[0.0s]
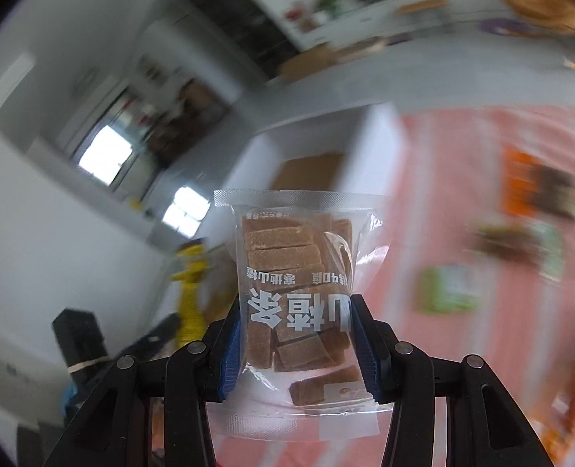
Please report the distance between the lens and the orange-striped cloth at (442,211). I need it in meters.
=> 0.28 m
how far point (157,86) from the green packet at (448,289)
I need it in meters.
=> 5.18 m
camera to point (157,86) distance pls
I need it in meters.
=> 3.64 m
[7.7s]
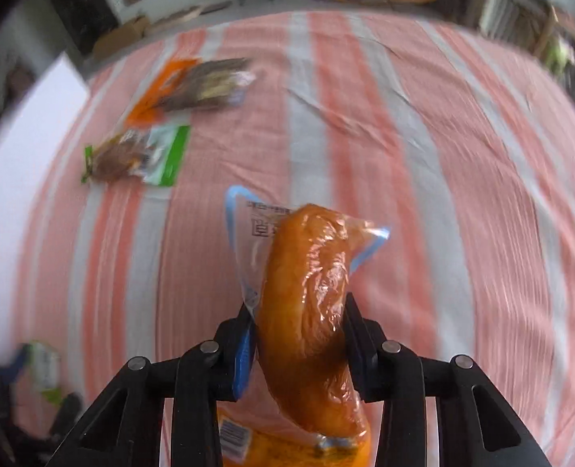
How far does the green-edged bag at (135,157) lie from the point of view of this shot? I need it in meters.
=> 0.15 m
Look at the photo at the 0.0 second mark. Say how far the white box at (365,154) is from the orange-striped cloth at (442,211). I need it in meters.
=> 0.13 m
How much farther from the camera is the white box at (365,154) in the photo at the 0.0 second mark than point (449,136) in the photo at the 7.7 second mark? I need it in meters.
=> 0.13 m
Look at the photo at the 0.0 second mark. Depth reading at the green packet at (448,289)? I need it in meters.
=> 0.23 m
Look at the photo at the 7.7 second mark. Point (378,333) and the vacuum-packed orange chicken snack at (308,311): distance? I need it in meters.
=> 0.03 m
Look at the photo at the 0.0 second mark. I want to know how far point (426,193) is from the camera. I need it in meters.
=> 0.31 m
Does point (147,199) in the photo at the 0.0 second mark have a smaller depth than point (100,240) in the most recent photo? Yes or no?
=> No
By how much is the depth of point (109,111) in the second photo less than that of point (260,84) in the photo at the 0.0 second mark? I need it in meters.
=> 3.22 m
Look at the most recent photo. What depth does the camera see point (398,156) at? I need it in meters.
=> 0.14 m
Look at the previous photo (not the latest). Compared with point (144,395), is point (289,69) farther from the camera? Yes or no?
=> Yes
